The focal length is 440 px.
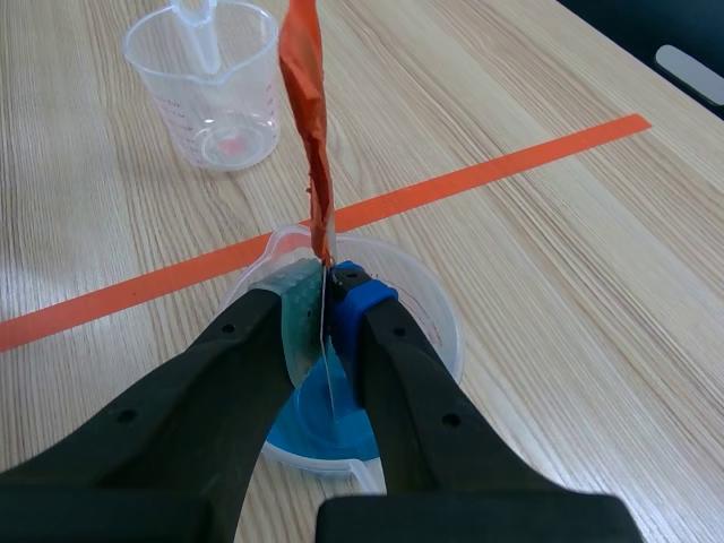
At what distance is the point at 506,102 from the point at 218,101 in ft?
0.807

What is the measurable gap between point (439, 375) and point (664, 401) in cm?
23.5

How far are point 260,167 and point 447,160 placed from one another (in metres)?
0.144

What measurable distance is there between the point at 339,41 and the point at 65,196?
0.937 ft

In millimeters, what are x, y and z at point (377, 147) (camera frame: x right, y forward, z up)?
(6, 352, 97)

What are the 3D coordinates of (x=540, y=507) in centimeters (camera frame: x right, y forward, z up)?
(1.8, 4.5, -2.5)

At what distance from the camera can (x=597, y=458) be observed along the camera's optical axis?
0.227 metres

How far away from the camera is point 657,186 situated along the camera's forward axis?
0.335m

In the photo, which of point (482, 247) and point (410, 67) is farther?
point (410, 67)

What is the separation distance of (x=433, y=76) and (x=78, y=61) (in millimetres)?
330

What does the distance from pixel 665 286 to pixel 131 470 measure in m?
0.321

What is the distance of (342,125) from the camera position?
368mm

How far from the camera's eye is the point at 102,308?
0.268 meters

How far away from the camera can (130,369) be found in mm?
248

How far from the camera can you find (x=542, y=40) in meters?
0.446

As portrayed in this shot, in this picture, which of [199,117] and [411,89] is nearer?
[199,117]

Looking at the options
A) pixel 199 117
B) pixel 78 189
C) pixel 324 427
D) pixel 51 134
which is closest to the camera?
pixel 324 427

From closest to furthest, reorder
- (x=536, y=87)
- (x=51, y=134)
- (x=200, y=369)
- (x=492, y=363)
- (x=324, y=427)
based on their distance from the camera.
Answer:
(x=200, y=369) < (x=324, y=427) < (x=492, y=363) < (x=51, y=134) < (x=536, y=87)

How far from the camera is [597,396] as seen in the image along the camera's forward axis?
0.245 m

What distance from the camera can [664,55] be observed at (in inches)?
21.06

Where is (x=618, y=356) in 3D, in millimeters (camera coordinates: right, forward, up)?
(146, 258, -52)

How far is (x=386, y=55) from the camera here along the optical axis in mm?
425

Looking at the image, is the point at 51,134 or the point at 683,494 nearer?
the point at 683,494
